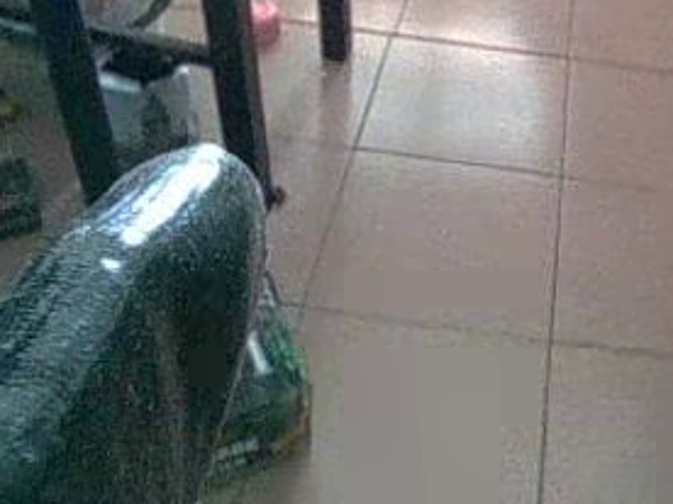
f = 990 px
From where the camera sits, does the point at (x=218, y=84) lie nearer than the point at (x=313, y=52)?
yes
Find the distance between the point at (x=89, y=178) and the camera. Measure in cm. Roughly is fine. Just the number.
91
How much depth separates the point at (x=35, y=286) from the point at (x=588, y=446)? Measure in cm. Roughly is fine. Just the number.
88
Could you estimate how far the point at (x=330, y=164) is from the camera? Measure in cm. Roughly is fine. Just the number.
123
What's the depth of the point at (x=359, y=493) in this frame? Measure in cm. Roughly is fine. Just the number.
94
